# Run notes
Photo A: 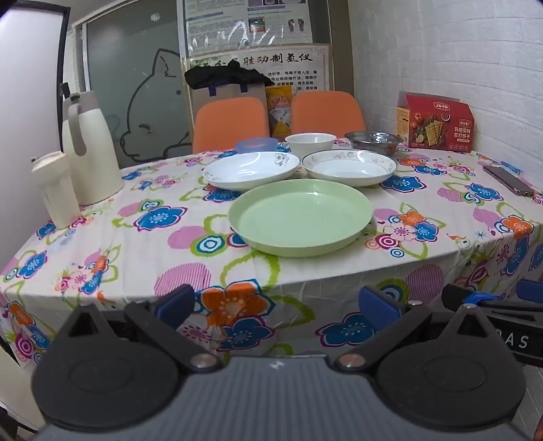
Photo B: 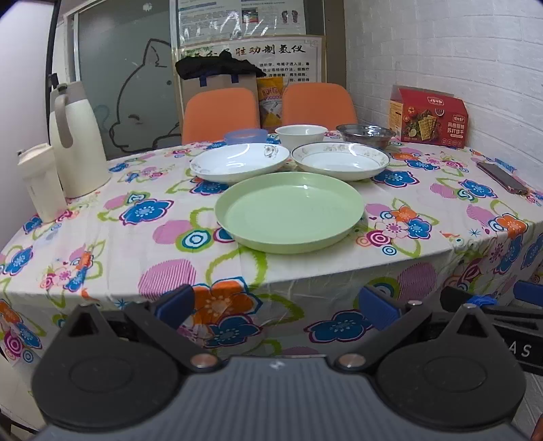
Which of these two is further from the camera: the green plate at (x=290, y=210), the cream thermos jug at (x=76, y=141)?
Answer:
the cream thermos jug
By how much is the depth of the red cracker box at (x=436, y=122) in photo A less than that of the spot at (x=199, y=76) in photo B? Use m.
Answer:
0.587m
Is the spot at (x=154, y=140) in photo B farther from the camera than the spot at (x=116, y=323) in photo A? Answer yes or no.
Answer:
yes
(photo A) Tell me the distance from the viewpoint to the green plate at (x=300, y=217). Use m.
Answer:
0.328m
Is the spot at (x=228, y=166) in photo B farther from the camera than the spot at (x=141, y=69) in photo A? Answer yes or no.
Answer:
no
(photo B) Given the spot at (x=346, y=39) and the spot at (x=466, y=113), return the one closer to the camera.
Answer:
the spot at (x=466, y=113)
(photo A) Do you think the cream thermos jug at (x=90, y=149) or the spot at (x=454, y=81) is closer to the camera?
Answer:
the cream thermos jug at (x=90, y=149)
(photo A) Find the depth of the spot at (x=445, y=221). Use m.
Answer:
0.290m
